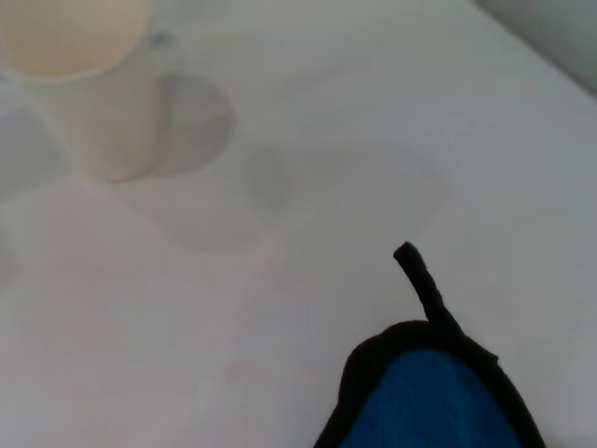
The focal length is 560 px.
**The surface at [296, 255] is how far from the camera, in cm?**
Roughly 28.5 centimetres

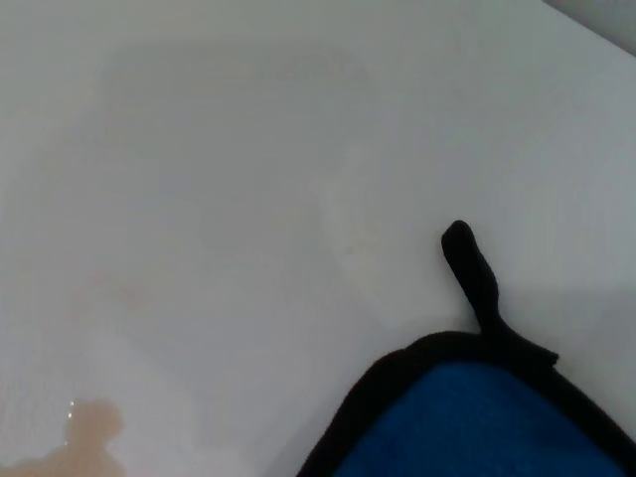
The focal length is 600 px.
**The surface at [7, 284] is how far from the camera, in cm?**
Roughly 22.2 centimetres

